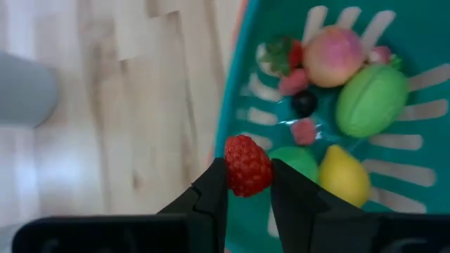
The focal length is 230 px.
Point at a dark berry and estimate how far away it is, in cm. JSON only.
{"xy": [303, 104], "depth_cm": 24.1}
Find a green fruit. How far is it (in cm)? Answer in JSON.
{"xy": [371, 100], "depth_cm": 19.7}
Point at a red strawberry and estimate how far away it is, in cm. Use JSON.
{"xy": [247, 163], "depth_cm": 9.8}
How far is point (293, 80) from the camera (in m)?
0.240
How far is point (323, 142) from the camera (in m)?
0.246
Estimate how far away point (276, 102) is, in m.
0.255
